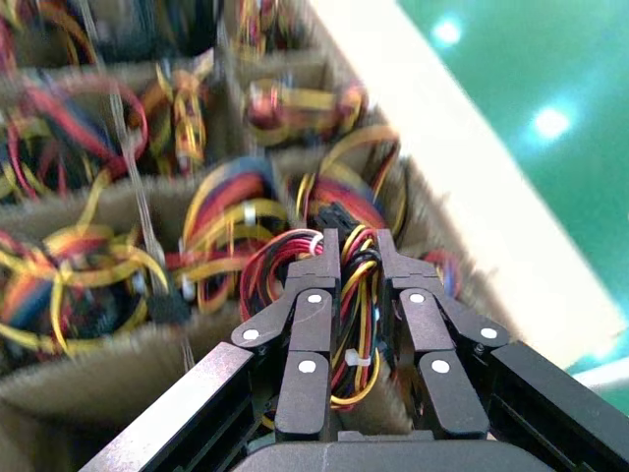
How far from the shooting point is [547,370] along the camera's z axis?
8.5 centimetres

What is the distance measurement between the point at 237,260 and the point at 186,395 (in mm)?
140

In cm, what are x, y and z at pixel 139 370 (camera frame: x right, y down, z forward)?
(-8.8, 6.8, 21.7)

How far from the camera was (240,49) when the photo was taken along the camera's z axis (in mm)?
307

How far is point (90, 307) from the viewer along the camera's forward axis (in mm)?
240

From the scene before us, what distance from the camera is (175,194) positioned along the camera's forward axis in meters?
0.24

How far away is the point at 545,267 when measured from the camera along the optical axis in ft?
0.98

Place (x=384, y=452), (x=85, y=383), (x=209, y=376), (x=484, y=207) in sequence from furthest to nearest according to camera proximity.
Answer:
(x=484, y=207) > (x=85, y=383) > (x=209, y=376) > (x=384, y=452)

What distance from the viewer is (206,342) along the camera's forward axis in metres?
0.21

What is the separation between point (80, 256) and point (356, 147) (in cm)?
16.4

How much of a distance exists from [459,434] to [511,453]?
1.0cm

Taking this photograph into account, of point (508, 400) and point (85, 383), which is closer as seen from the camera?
point (508, 400)

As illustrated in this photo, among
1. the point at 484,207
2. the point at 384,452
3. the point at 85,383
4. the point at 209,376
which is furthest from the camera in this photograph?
the point at 484,207

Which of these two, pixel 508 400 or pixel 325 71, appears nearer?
pixel 508 400

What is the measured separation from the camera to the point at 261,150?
10.70 inches

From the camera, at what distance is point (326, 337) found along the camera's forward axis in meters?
0.10

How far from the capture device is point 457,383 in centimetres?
8.1

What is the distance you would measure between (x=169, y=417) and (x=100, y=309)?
0.19m

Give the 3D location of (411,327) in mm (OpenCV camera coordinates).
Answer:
(23, 22, 99)

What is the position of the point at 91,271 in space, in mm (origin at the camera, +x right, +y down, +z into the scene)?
(-99, 16, 193)

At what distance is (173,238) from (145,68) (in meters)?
0.11

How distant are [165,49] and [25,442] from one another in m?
0.24

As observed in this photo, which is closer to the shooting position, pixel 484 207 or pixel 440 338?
pixel 440 338
